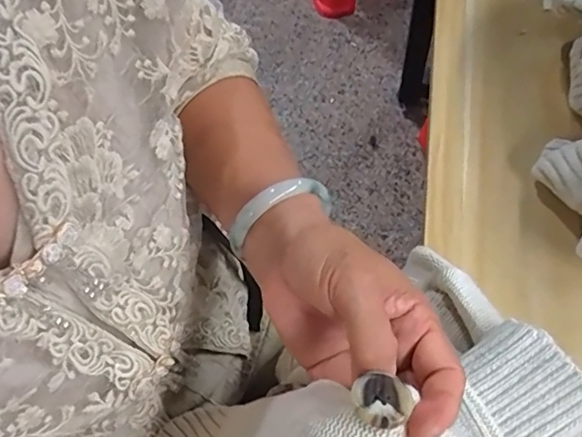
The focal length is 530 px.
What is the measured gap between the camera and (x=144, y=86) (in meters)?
0.284

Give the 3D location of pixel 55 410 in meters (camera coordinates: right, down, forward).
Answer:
(-0.125, 0.102, 0.280)

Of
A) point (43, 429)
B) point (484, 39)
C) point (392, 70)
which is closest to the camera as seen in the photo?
point (43, 429)

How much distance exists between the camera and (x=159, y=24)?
274mm

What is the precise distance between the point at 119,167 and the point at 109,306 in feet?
0.276

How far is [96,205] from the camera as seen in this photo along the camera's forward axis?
0.271 m

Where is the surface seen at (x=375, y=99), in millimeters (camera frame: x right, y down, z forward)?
(216, -304, 1352)

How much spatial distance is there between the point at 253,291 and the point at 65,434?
0.674 feet

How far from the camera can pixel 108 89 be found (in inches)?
10.31

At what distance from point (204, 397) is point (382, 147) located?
99.8 cm

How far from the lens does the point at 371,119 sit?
1331 millimetres

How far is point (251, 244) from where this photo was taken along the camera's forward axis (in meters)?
0.317

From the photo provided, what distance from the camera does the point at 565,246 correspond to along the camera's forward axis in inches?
14.65

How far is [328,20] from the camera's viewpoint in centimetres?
149.5

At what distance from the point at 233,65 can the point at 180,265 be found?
0.155m

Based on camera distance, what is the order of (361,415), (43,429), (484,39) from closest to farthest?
(361,415), (43,429), (484,39)

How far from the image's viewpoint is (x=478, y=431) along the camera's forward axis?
0.860ft

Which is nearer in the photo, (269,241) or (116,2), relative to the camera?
(116,2)

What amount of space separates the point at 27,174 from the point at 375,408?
18.2 cm

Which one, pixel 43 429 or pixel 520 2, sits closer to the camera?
pixel 43 429

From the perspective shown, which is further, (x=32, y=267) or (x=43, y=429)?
(x=43, y=429)

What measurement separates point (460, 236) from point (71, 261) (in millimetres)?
268

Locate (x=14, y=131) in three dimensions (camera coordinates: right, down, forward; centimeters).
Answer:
(-11.8, -3.7, 22.6)
